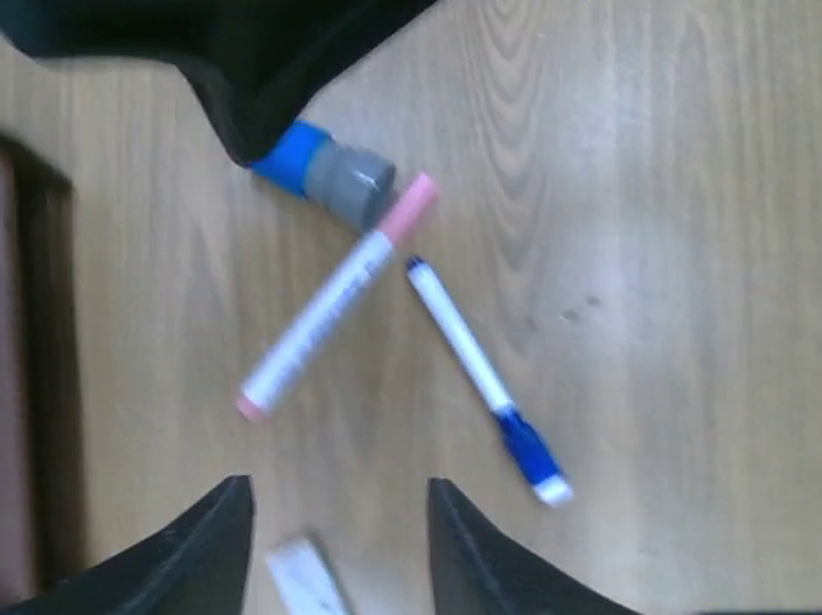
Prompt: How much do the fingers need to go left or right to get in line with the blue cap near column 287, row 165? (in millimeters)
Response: left by 25 millimeters

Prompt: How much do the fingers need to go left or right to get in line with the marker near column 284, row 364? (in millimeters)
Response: left by 28 millimeters

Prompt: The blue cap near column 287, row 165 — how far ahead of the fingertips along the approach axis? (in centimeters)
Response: approximately 16.6 centimeters

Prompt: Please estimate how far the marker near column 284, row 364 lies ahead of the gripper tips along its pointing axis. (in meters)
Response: approximately 0.113 meters

